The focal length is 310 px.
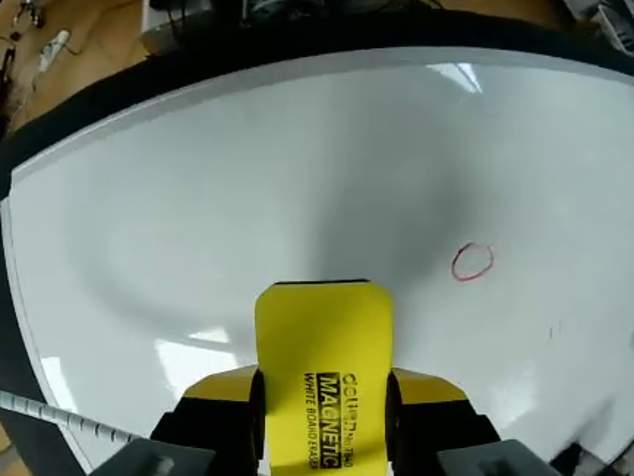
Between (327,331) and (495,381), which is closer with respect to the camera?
(327,331)

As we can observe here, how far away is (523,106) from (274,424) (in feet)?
0.910

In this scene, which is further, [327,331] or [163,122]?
[163,122]

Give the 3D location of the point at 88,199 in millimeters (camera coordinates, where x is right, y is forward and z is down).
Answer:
(-166, 178, -28)

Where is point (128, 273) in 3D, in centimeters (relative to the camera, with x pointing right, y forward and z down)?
(-12.8, 18.0, 2.4)

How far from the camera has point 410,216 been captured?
0.629 ft

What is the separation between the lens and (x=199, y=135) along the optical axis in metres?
0.184

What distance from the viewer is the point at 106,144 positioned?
7.07 inches

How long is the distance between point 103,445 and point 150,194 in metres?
0.224

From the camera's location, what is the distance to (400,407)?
75mm

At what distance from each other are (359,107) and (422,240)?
0.097 metres

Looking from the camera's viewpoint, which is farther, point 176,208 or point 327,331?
point 176,208

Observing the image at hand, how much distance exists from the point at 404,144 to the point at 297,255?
0.330ft

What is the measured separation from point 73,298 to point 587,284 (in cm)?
43.5

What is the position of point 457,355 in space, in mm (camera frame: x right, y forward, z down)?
(100, 193, 84)

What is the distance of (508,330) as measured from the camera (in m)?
0.196

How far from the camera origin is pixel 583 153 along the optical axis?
0.203 m

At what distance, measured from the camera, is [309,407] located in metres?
0.093

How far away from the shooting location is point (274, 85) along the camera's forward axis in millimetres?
188

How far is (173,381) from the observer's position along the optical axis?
0.181 m

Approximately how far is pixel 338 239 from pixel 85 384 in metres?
0.232
